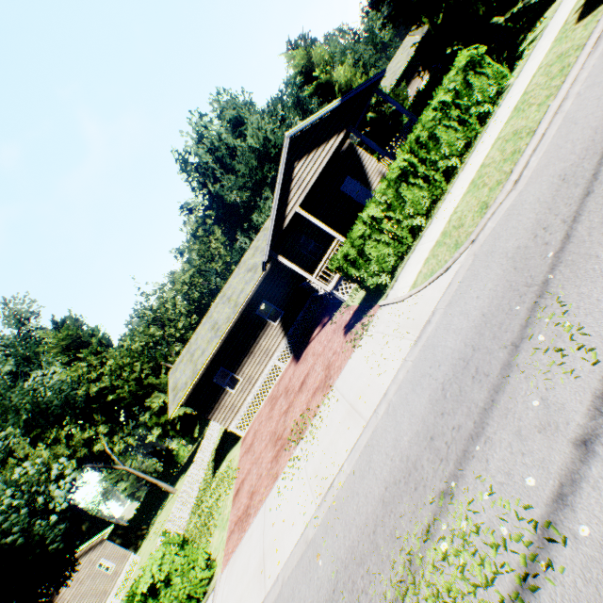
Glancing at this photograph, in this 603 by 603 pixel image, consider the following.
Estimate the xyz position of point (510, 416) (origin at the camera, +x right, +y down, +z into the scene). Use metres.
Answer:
(2.61, 1.45, 3.78)

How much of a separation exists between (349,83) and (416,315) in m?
21.8

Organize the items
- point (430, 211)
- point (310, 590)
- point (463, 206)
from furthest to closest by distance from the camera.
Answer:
1. point (430, 211)
2. point (463, 206)
3. point (310, 590)

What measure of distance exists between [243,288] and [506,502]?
1750 cm

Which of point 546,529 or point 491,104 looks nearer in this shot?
point 546,529

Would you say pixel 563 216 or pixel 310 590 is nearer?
pixel 563 216

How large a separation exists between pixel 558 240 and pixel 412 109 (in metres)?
21.4

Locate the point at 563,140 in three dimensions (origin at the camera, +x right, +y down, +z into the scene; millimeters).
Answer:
(5341, -3270, 6137)

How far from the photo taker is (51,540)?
10.9m

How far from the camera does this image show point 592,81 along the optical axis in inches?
253

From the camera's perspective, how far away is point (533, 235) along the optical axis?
530cm

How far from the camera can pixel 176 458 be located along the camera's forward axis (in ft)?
209

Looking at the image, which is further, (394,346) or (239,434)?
(239,434)

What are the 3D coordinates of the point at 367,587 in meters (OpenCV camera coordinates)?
(0.94, 4.03, 4.25)

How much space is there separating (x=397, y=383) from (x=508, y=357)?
256 centimetres

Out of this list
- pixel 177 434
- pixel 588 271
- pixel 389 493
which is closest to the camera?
pixel 588 271

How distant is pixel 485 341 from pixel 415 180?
302 inches

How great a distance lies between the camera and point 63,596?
2583cm

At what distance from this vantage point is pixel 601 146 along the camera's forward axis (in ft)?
16.6

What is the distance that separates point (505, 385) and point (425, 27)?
54.9 metres

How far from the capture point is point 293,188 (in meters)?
14.7

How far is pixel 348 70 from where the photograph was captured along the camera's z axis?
70.8 ft

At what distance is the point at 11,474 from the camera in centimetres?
3106
